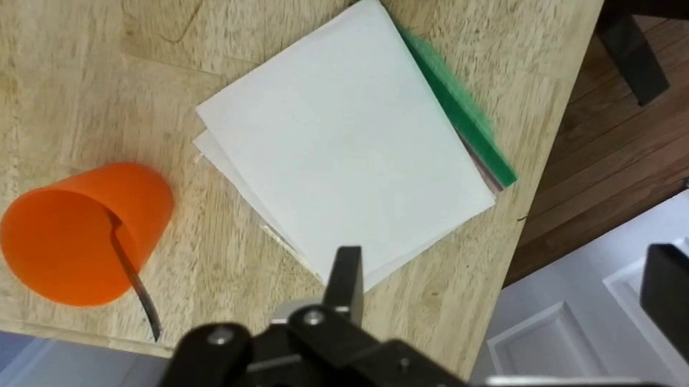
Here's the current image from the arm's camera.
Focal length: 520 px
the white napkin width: 152 mm
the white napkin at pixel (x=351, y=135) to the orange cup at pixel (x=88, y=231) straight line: 171 mm
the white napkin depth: 361 mm
